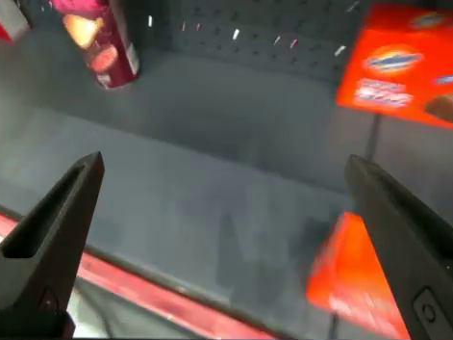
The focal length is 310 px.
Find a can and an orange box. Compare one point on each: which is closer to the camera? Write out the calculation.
Can: pixel (93, 17), depth ~ 34.9 cm
Orange box: pixel (429, 75), depth ~ 31.5 cm
Compare the depths: 31.5 < 34.9
Closer to the camera: orange box
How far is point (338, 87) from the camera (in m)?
0.399
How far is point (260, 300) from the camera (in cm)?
28.7
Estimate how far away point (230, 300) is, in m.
0.290
